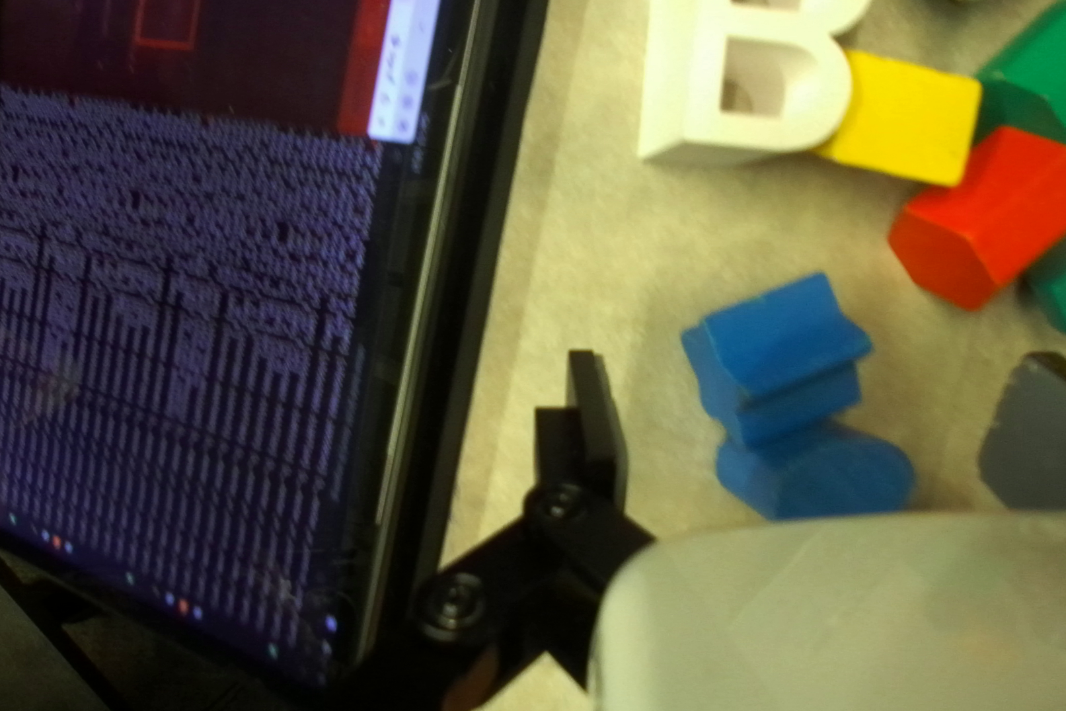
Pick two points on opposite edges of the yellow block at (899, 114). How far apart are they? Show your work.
Physical size ~ 3.0 cm
Edge pixels: (886, 173), (912, 63)
Apparent size = sqrt((912 - 886)**2 + (173 - 63)**2) = 113 px
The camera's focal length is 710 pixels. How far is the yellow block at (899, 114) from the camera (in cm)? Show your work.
Distance = focal length * physical size / apparent size = 710 * 3.0 / 113 = 18.8 cm
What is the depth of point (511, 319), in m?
0.23
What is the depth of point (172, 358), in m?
0.24
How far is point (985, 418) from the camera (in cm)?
25.5
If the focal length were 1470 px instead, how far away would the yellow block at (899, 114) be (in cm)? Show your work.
Distance = focal length * physical size / apparent size = 1470 * 3.0 / 113 = 39.0 cm
